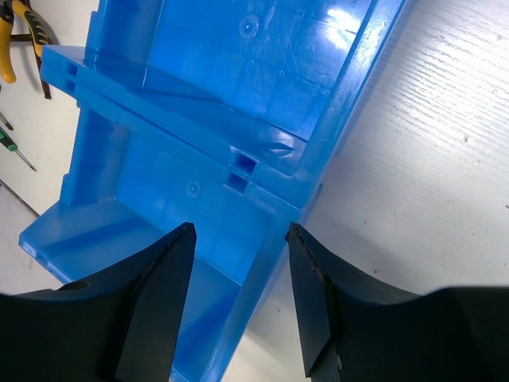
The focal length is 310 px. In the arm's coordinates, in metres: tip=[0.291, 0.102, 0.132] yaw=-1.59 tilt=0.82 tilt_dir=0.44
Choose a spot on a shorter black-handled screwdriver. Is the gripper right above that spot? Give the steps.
Shorter black-handled screwdriver: pixel (5, 141)
Where the gripper would land: (310, 194)
Offset right in the image: about -0.427 m
Offset up in the image: about 0.040 m
Image right, in the arm's axes = (cos(yaw), sin(yaw)) = (cos(-1.59), sin(-1.59)) = (-0.019, -1.000)
Image up, in the arm's axes = (-sin(yaw), cos(yaw)) = (1.000, -0.019)
Move = offset right * image right + offset up * image up = -0.427 * (-0.019, -1.000) + 0.040 * (1.000, -0.019) = (0.048, 0.426) m
New position = tip + move = (0.291, 0.102) + (0.048, 0.426) = (0.339, 0.528) m
Distance to move = sqrt(0.048^2 + 0.426^2) = 0.429 m
Lined up (within 0.02 m)? 0.429 >= 0.02, so no
